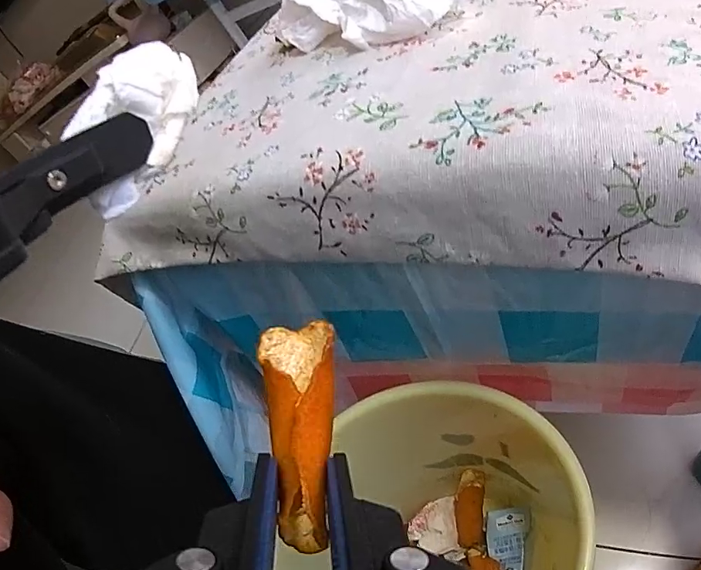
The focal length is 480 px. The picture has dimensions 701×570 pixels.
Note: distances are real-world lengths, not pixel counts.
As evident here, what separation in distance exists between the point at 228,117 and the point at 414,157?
168 millimetres

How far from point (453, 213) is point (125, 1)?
1764mm

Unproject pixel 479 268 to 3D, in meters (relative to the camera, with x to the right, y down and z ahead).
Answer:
(0.060, -0.009, 0.213)

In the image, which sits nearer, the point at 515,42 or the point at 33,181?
the point at 33,181

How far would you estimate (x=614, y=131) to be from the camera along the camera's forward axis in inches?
5.82

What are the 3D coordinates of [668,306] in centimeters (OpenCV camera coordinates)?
(15.4, 0.4, 19.1)

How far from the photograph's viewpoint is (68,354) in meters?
0.30

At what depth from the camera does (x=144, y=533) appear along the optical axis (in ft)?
0.91

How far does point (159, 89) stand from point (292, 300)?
6.81 inches

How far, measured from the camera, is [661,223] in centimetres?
14.7

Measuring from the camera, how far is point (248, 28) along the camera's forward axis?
64.30 inches

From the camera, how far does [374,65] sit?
261mm

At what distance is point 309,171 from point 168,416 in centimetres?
23.6

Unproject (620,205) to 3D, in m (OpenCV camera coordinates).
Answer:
(0.097, -0.031, 0.150)

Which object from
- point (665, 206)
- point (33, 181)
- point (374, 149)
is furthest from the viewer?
point (374, 149)

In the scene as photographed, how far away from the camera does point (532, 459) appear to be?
1.028 feet

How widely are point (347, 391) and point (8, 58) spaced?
2979 millimetres

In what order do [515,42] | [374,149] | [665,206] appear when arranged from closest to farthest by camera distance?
[665,206]
[374,149]
[515,42]

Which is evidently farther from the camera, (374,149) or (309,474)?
(374,149)

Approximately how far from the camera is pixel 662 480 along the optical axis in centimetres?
39.8

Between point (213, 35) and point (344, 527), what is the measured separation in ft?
6.06

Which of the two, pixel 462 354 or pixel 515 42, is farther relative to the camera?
pixel 462 354

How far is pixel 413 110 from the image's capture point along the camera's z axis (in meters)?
0.21
